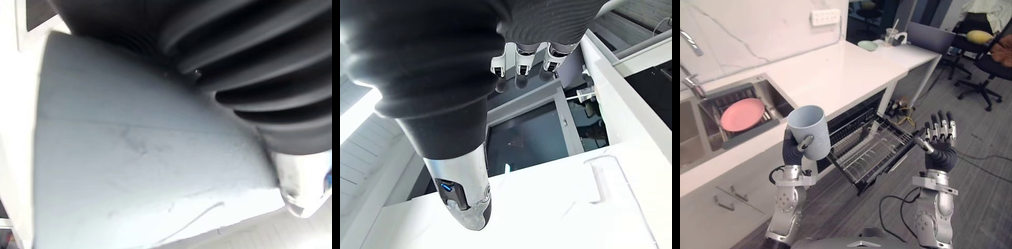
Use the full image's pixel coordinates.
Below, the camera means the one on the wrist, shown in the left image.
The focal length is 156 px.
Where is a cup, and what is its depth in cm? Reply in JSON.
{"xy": [134, 166], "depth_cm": 5.9}
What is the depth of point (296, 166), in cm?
8.4
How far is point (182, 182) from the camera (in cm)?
6.7
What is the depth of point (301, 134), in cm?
6.9
